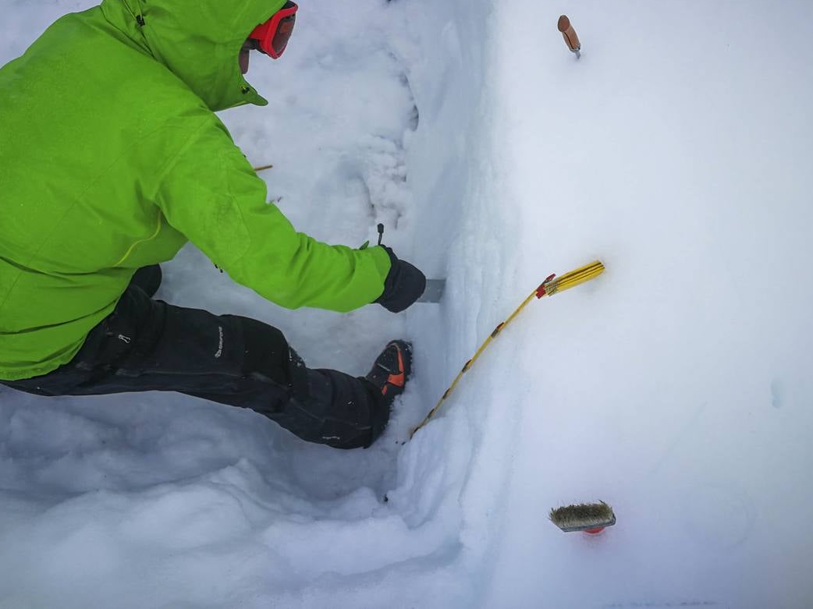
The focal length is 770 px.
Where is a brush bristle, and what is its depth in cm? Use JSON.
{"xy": [583, 516], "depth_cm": 142.3}
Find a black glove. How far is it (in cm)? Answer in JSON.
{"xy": [401, 285], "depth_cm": 171.7}
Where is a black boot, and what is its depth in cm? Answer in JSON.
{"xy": [392, 370], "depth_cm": 224.0}
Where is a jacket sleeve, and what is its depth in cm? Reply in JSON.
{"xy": [260, 231], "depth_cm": 138.3}
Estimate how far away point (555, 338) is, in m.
1.61
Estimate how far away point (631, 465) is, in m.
1.52
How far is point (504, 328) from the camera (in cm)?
167.9
